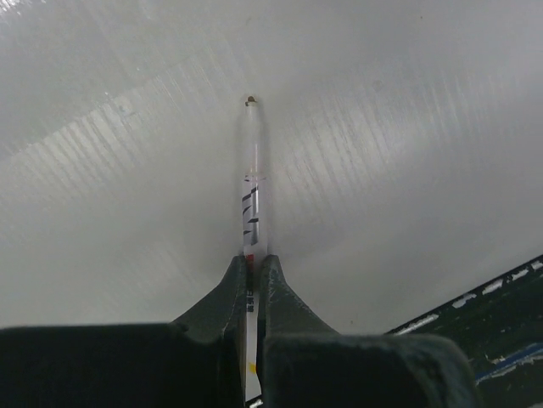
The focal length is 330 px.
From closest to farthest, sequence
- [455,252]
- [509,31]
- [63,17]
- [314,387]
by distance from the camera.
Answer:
[314,387], [63,17], [509,31], [455,252]

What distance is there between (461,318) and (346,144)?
0.120 meters

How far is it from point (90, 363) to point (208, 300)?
0.063 m

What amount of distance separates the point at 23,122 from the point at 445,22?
15.0cm

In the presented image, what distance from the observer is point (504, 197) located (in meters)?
0.150

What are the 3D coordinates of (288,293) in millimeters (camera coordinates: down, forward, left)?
(26, 99, -4)

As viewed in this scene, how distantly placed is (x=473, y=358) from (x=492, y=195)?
102 millimetres

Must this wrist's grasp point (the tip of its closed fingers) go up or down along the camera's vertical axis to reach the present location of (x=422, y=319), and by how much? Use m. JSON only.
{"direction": "down", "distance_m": 0.034}

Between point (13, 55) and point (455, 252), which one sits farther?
point (455, 252)

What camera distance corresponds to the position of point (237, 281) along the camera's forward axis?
10.9cm

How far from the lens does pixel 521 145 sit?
0.140 metres

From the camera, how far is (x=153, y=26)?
104mm

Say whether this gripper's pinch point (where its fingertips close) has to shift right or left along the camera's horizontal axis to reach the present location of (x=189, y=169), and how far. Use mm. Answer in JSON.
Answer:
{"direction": "left", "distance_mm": 24}

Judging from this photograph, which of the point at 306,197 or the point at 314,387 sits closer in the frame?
the point at 314,387

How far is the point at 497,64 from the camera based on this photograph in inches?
4.89

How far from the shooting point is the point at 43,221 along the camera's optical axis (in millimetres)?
125

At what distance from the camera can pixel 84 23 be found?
3.98 inches

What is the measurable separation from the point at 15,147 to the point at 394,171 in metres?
0.142

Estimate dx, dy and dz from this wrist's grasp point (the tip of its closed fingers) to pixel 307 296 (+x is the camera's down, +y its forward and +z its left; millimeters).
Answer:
(18, 9, -23)

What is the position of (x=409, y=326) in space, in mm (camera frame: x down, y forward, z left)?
(63, 174, -71)

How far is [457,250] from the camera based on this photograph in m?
0.159

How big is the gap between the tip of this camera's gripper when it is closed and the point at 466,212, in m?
0.098

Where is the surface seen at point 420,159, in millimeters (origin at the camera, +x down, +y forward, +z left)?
(-20, 136, -60)

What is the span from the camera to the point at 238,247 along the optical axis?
5.54 inches

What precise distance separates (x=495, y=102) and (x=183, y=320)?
140 millimetres

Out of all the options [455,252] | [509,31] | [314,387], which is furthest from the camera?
[455,252]
